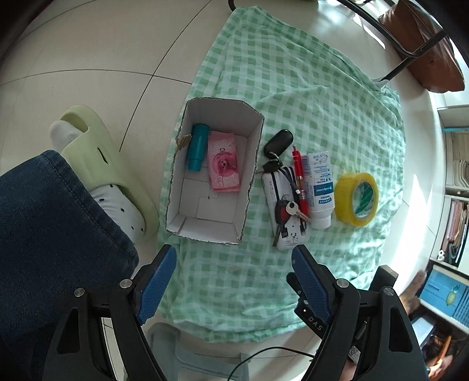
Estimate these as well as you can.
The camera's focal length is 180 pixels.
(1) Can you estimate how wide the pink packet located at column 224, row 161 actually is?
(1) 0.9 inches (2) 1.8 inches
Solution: 2
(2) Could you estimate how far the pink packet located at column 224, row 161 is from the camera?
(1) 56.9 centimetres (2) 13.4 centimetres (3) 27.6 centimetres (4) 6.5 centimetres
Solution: 3
